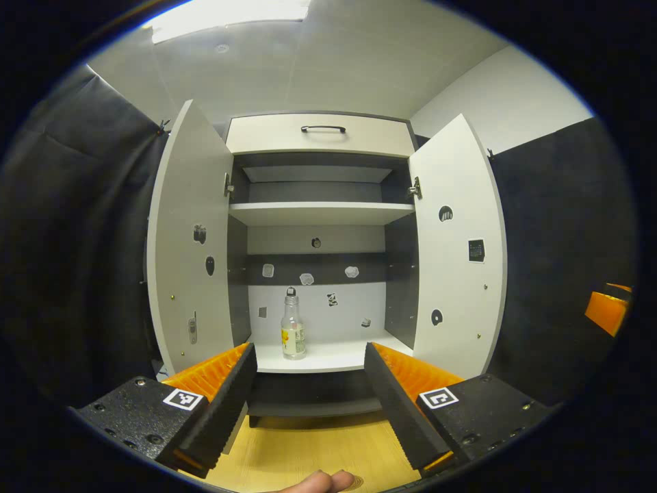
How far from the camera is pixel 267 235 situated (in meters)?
0.70

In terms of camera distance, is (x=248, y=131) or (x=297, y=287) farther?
(x=297, y=287)

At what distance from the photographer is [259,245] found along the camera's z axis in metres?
0.70

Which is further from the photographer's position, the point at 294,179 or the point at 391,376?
the point at 294,179

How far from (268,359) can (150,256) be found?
0.44m

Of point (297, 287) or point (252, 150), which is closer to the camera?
point (252, 150)

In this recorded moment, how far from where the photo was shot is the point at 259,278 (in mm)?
684

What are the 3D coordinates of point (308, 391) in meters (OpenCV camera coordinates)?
(-0.053, 0.530, 0.561)

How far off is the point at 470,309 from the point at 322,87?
232.1cm

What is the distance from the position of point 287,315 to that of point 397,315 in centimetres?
34.1

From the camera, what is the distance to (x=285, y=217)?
1.933 feet

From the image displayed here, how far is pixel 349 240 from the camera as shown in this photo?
73.1 cm

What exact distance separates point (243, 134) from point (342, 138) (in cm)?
24.8

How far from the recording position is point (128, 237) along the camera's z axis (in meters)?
0.56

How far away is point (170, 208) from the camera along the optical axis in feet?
0.72

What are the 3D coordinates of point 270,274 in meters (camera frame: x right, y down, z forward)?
(-0.188, 0.105, 0.689)

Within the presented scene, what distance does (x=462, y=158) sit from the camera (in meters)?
0.31
